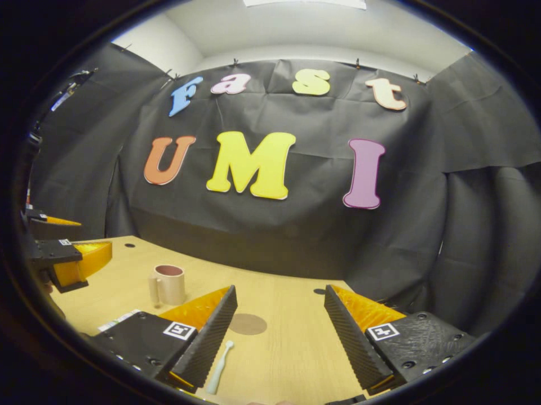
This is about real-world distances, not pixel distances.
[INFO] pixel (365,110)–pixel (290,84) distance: 396 millimeters
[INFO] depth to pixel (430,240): 525 millimeters
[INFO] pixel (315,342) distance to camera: 278 millimeters
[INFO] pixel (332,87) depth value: 728 millimeters
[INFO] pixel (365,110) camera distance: 684 millimeters
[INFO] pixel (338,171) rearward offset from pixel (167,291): 359 millimeters
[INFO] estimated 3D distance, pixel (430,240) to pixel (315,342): 630 millimeters
